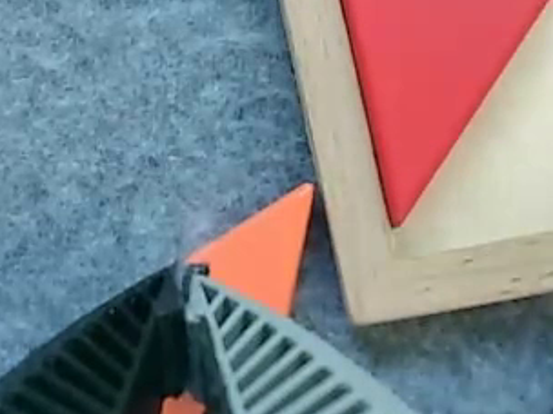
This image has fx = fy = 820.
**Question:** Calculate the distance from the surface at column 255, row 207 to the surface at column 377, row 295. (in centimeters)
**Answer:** 2.6

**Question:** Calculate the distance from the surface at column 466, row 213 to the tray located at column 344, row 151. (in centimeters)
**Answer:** 2.4

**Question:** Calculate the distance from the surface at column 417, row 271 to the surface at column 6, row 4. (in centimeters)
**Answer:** 8.8

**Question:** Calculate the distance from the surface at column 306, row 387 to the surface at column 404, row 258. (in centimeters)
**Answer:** 4.4

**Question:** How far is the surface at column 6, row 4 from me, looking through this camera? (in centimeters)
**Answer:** 14.9

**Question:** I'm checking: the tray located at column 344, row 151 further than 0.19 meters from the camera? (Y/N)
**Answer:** N

